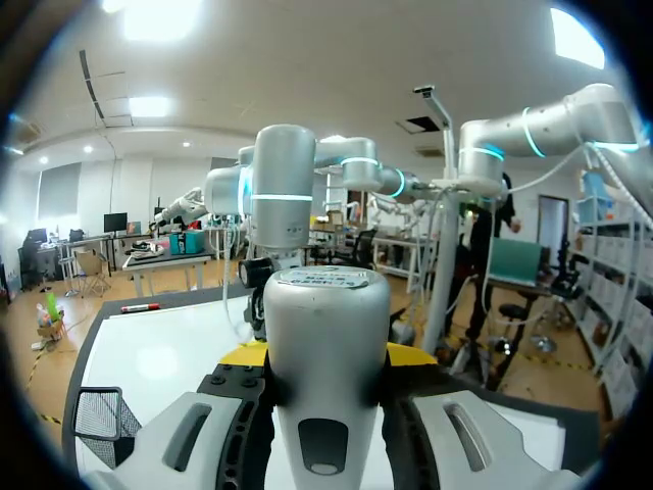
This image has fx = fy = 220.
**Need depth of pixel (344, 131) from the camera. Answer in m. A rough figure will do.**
~3.42 m

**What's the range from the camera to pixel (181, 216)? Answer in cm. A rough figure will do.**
~140 cm

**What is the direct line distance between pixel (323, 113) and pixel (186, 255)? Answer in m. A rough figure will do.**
~2.74 m

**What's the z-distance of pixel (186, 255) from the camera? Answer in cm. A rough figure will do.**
~130 cm

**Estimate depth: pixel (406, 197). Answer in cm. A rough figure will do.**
~89 cm

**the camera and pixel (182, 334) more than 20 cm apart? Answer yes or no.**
Yes

